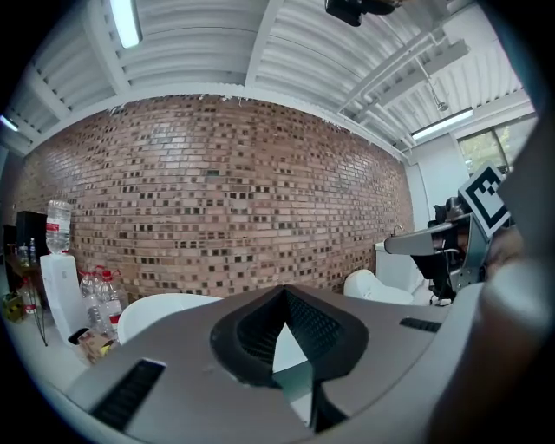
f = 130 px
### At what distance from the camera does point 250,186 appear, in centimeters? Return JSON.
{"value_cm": 104.1}

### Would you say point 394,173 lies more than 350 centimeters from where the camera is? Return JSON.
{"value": false}

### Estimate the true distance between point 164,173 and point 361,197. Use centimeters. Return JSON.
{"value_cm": 206.6}

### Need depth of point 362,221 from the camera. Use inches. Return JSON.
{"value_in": 58.0}

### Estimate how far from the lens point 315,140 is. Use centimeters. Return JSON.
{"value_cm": 133.8}

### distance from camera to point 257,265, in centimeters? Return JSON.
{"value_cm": 99.6}

